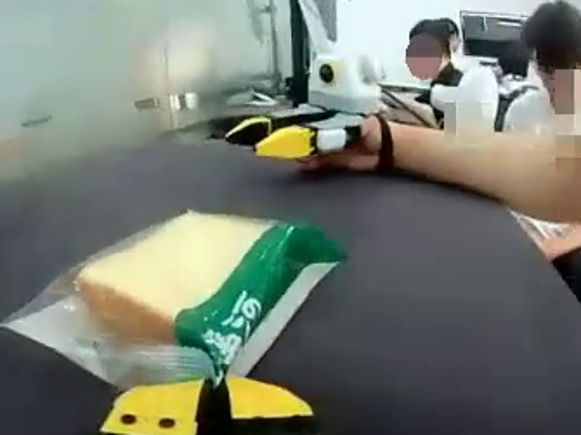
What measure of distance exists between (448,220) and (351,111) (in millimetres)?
156

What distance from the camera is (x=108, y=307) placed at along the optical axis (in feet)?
0.466

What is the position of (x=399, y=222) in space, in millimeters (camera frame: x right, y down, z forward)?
(98, 4, 316)

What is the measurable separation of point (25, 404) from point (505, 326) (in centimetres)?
24.5

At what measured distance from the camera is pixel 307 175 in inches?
17.57

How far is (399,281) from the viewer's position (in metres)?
0.227

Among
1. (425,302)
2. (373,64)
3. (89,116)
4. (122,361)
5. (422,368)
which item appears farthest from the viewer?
(89,116)

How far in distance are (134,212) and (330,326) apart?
0.223 m

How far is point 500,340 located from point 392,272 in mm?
88

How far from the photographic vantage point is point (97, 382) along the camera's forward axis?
13.0 centimetres

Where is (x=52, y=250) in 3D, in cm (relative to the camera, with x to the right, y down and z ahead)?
(-17.9, 2.5, 23.6)

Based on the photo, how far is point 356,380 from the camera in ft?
0.481

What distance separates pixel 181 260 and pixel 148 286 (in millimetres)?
24

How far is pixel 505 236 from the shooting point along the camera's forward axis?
296 mm

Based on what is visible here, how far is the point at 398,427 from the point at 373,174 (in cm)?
37.0

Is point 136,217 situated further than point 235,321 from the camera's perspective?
Yes

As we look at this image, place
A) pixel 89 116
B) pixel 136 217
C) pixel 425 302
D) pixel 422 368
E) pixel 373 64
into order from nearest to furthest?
1. pixel 422 368
2. pixel 425 302
3. pixel 136 217
4. pixel 373 64
5. pixel 89 116

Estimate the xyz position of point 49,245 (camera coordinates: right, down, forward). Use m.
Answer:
(-0.189, 0.022, 0.245)

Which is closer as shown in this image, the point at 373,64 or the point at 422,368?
the point at 422,368

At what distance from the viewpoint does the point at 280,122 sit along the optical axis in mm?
395

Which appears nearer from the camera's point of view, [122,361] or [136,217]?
[122,361]

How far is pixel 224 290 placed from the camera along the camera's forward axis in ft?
0.488

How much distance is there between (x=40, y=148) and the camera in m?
0.528
